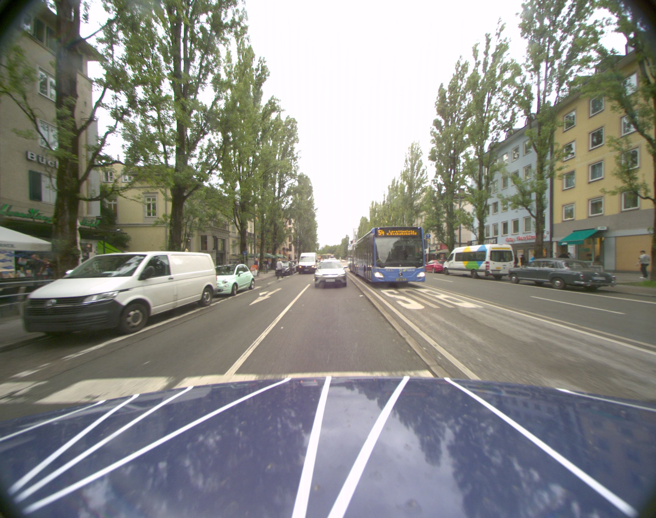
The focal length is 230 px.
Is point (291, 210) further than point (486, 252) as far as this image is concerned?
Yes

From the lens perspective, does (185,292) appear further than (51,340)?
Yes

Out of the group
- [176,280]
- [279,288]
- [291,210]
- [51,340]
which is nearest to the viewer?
[51,340]

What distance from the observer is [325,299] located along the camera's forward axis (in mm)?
9569

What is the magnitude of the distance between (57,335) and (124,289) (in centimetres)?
122

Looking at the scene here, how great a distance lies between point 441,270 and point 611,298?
14619 millimetres

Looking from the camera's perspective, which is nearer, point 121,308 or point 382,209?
point 121,308

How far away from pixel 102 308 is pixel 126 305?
457mm

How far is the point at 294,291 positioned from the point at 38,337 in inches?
351

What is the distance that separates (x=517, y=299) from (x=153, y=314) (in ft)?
41.0

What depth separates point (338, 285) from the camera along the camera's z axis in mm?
14528

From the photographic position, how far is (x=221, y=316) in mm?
7306

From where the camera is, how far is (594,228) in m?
19.6

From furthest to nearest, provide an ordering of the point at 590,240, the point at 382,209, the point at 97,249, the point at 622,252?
the point at 382,209 > the point at 590,240 > the point at 622,252 > the point at 97,249

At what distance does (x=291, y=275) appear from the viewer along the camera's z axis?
25.5m

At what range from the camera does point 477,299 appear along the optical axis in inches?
356

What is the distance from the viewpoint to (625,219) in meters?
17.4

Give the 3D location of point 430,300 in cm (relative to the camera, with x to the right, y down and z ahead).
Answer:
(357, 138, 813)

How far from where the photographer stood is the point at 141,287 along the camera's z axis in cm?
555

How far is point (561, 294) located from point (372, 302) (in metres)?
9.34

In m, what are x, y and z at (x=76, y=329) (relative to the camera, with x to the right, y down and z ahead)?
(-4.83, 1.30, 4.39)

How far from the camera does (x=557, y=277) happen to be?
11170mm

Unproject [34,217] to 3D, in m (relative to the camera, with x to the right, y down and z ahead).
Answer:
(-15.16, -2.28, 11.84)
